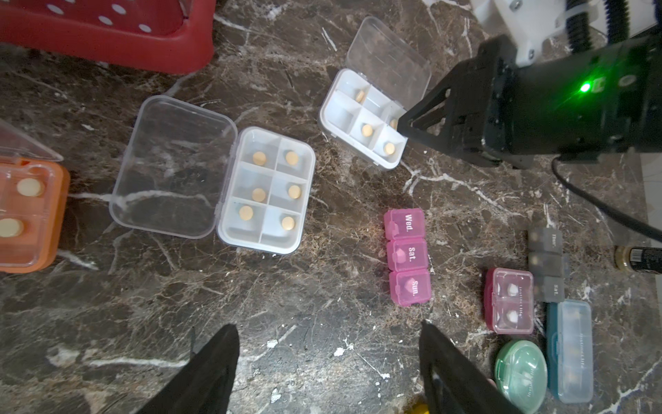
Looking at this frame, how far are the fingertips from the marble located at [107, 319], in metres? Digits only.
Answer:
0.175
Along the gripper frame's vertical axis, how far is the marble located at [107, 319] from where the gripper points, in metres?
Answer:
down by 0.054
